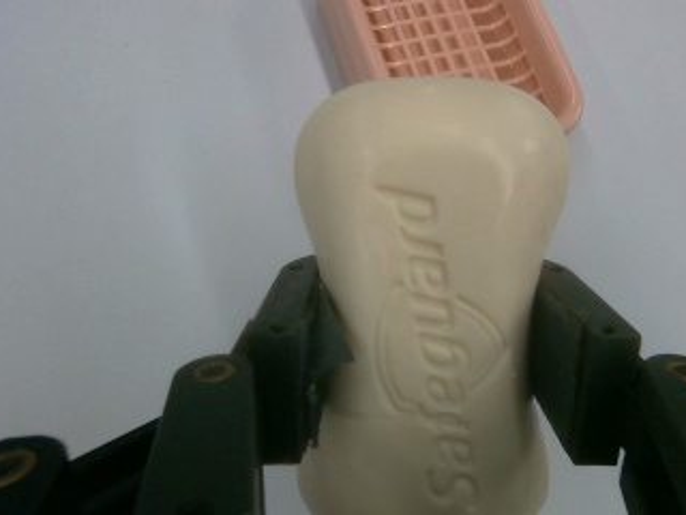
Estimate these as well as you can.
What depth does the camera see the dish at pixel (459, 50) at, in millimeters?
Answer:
It's 196 mm away.
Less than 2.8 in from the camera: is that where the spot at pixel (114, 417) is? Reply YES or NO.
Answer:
NO
